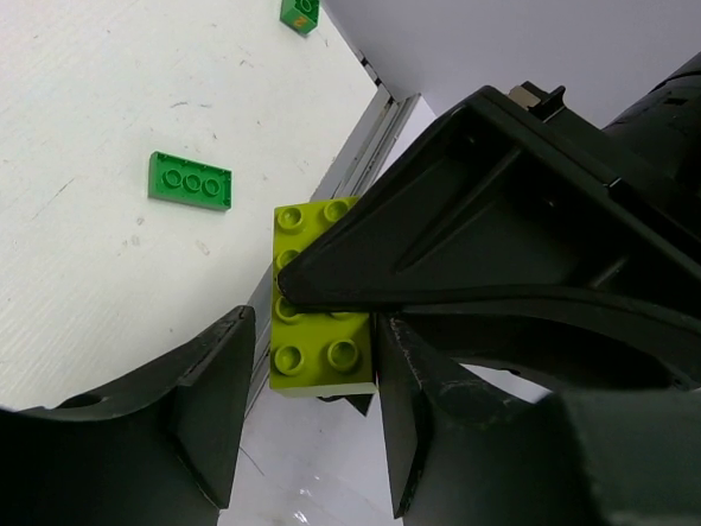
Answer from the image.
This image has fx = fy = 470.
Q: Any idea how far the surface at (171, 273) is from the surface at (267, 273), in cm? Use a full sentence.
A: The direct distance between the surface at (171, 273) and the surface at (267, 273) works out to 8.8 cm.
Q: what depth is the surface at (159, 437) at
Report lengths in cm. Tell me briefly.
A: The surface at (159, 437) is at a depth of 7.0 cm.
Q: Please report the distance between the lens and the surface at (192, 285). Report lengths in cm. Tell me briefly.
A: The surface at (192, 285) sits 34.7 cm from the camera.
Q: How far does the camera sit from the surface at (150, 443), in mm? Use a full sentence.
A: The range from the camera to the surface at (150, 443) is 66 mm.
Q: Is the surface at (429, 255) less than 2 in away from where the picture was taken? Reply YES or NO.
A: NO
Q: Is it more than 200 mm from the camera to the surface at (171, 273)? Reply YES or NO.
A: YES
